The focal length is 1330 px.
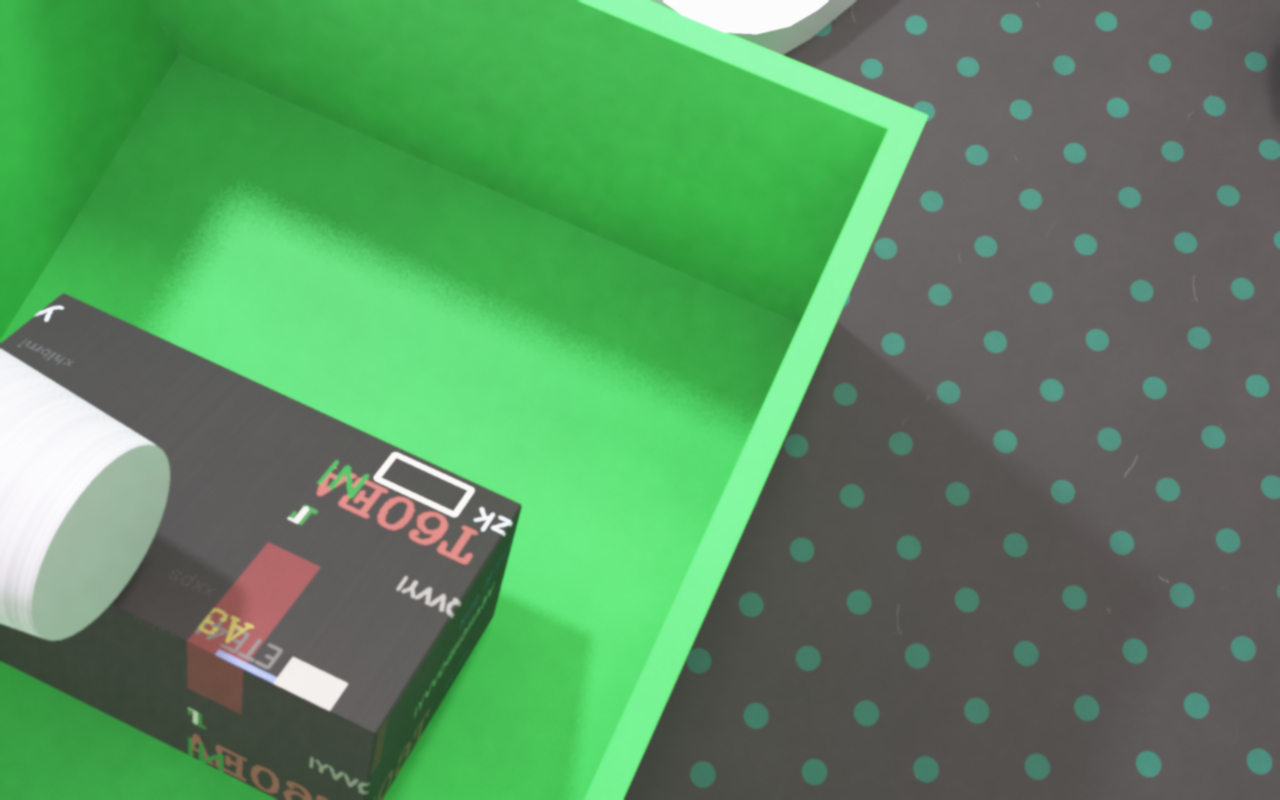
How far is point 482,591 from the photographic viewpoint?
0.436m

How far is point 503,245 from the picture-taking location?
20.75 inches

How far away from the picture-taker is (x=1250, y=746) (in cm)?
47.9

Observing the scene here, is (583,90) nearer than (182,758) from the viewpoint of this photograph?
Yes

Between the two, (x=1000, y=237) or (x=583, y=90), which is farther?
(x=1000, y=237)

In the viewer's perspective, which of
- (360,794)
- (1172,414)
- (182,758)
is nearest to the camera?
(360,794)

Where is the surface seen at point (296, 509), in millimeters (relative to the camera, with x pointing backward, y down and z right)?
(-418, 34, -108)

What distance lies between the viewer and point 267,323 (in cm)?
51.8

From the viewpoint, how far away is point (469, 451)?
504mm

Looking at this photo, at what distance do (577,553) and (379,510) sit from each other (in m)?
0.094

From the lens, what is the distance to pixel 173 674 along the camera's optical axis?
39.2cm

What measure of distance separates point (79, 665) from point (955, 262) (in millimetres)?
350

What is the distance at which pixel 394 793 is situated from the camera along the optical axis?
471 mm

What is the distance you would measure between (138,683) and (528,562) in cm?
14.5

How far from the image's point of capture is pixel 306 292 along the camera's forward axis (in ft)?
1.710

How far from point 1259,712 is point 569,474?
26.7cm

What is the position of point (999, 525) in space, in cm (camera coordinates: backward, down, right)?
(-50.1, 4.7, 13.6)

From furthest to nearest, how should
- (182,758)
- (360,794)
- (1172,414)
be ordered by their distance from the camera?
1. (1172,414)
2. (182,758)
3. (360,794)

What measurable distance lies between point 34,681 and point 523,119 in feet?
0.882

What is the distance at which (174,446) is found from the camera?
42.4 centimetres

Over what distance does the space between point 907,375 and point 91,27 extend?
1.090 ft

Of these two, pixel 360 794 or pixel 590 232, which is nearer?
pixel 360 794

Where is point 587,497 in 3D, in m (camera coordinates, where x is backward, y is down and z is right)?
(-0.500, 0.037, -0.020)
